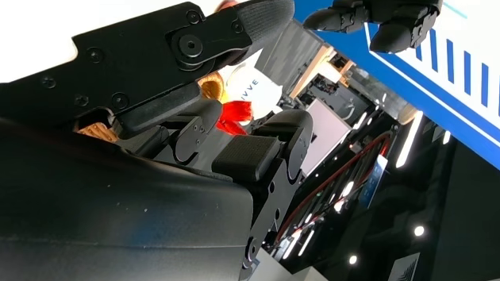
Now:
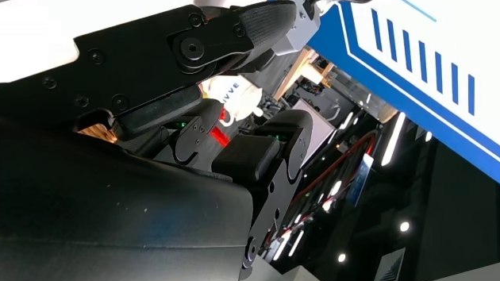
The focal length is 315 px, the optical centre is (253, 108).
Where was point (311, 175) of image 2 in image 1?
[323, 175]
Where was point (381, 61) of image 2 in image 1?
[404, 60]
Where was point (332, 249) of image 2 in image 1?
[343, 251]
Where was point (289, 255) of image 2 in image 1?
[298, 254]
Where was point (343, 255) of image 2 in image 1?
[354, 258]
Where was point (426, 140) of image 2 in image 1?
[444, 142]
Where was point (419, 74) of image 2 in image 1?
[445, 74]
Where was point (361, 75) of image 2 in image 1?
[383, 73]
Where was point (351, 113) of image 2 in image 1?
[365, 113]
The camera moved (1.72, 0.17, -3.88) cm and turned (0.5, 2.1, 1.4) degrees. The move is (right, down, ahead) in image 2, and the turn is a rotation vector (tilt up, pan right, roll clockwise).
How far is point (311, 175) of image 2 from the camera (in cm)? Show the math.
Match in image 1: (323, 175)
Lens distortion: small
With the camera's turn undone = (323, 175) rotated by (-0.5, -2.1, -1.4) degrees = (313, 176)
Disparity in x = 313 - 311 = 2 px, too small to triangulate
Depth by eye: about 504.5 cm
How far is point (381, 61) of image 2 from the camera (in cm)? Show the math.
Match in image 1: (404, 60)
Lens distortion: small
With the camera's turn undone = (404, 60) rotated by (-0.5, -2.1, -1.4) degrees = (389, 60)
Disparity in x = 389 - 381 = 8 px, too small to triangulate
Depth by eye: about 125.6 cm
